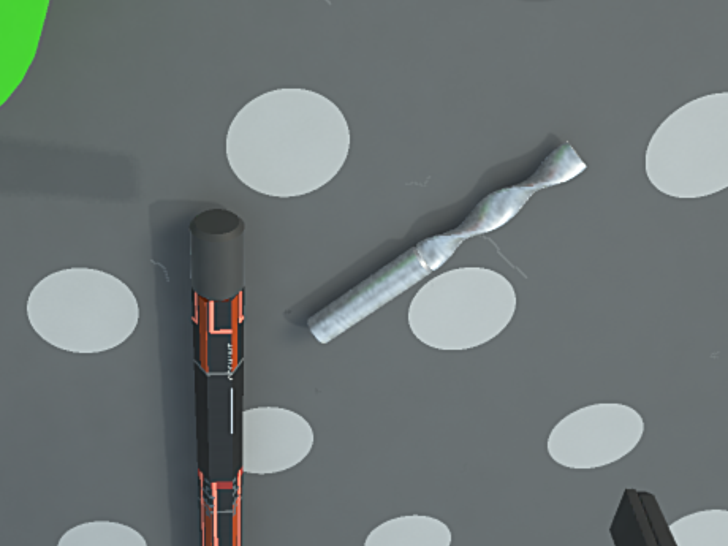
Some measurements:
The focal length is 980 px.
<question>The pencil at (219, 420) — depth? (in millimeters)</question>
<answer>~198 mm.</answer>
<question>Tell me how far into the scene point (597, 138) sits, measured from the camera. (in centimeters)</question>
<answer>~18.1 cm.</answer>
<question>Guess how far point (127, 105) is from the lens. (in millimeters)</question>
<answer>~162 mm.</answer>
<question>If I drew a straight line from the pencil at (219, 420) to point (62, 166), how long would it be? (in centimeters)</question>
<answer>~6.2 cm.</answer>
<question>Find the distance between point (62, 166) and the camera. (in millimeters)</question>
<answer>~167 mm.</answer>
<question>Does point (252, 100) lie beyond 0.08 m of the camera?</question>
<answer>Yes.</answer>
